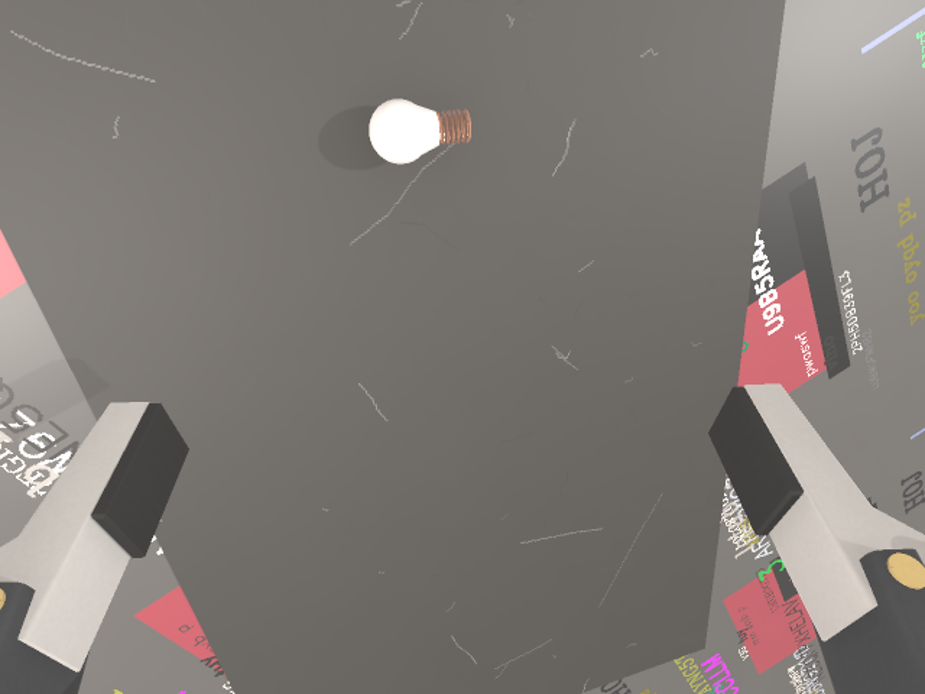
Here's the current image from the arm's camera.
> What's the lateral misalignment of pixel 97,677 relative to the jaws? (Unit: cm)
18.3 cm left, more or less.
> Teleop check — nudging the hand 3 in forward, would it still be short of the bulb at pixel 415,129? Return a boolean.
True
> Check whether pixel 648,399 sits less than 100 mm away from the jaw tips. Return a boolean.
False
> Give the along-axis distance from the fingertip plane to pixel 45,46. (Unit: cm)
12.5 cm or so.
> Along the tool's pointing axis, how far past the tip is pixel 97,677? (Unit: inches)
About 0.7 in.
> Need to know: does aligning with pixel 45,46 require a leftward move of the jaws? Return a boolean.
True
